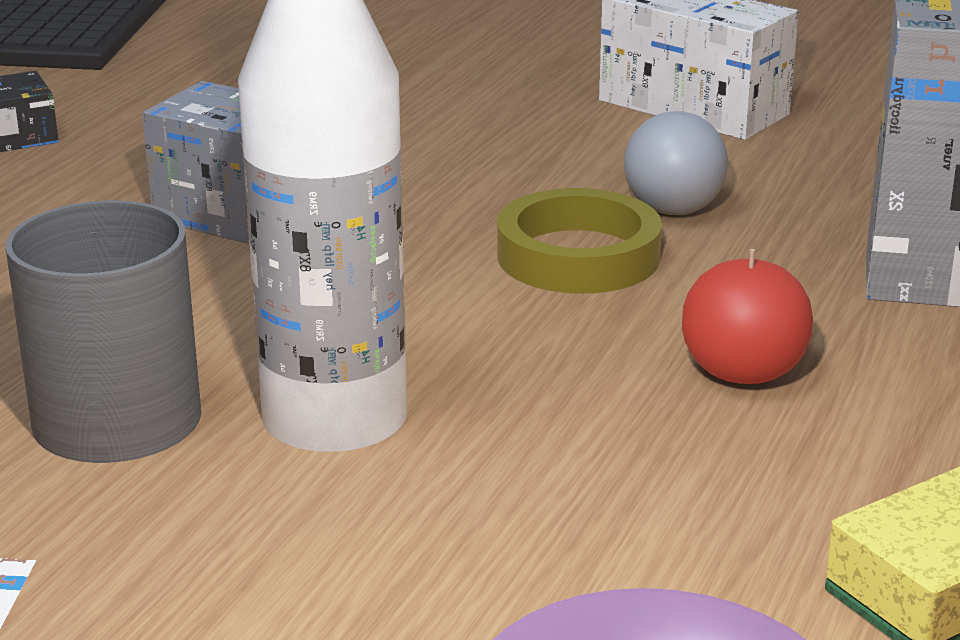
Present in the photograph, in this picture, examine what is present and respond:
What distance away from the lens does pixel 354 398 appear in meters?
0.871

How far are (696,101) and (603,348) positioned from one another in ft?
1.124

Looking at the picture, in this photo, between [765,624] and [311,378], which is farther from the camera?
[311,378]

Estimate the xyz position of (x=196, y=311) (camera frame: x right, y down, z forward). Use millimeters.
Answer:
(-165, -5, 1017)

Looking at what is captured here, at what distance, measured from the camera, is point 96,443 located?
2.851 ft

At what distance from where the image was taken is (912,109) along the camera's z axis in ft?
3.180

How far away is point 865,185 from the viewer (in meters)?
1.175

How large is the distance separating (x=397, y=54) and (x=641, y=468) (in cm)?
62.8

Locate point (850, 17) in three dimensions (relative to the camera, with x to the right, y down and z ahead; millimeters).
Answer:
(315, -257, 1488)

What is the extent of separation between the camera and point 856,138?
1249mm

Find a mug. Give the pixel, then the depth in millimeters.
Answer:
[105,329], 840 millimeters

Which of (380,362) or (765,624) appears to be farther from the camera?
(380,362)

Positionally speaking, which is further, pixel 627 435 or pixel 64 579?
pixel 627 435

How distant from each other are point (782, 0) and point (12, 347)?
81.6cm

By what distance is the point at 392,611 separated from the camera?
0.768 m

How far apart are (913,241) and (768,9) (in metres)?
0.306

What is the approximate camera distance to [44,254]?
894 millimetres

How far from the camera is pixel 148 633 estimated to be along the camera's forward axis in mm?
755
